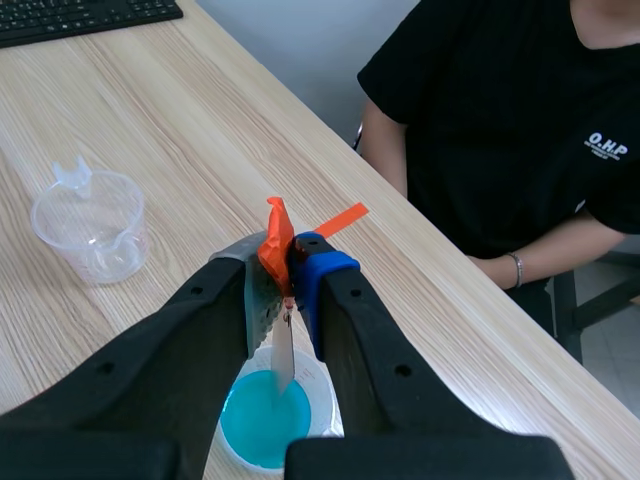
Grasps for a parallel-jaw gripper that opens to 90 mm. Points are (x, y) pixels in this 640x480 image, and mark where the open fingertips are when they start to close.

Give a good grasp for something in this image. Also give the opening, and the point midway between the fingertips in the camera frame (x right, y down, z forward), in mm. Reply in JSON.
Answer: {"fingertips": [[114, 232], [158, 253]], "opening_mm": 47, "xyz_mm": [-182, 5, 374]}

